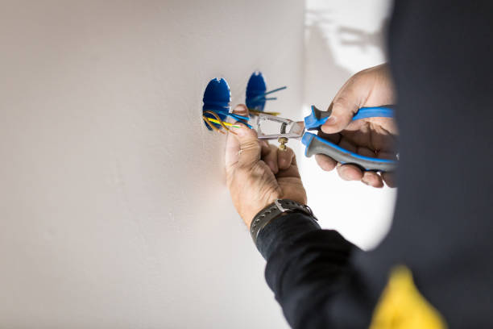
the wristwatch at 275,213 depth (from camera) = 46.3 centimeters
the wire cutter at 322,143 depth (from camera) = 50.1 centimeters
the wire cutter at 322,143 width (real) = 4.6 centimeters
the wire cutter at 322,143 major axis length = 16.3 centimeters
